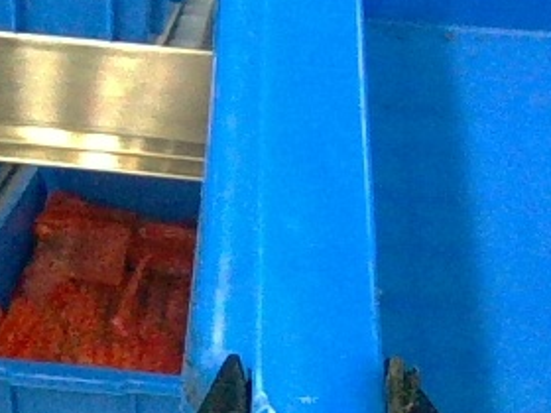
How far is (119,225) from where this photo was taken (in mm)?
1150

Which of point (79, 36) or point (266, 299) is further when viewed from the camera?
point (79, 36)

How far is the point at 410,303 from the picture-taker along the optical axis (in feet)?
0.887

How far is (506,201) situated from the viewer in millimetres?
287

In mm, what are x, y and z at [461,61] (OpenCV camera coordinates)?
(73, -57, 315)

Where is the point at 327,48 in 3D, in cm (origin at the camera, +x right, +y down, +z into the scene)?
(0.7, -2.2, 10.9)

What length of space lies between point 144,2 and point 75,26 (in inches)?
2.05

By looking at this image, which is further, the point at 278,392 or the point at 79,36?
the point at 79,36

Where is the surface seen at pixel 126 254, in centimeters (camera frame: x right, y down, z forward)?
(-20.9, 6.8, 111.9)

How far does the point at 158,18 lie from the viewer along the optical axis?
0.573m

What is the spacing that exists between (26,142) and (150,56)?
11.9 centimetres

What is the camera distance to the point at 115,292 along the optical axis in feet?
3.483

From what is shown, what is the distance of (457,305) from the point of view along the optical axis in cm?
26.7

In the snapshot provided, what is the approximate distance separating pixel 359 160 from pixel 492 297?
18.3cm

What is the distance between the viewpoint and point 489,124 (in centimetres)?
30.2

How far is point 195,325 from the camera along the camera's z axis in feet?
0.337

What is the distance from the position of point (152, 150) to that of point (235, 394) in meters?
0.530

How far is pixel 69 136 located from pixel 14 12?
0.100m

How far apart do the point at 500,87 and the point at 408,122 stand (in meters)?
0.038

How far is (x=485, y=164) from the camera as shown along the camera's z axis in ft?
0.967
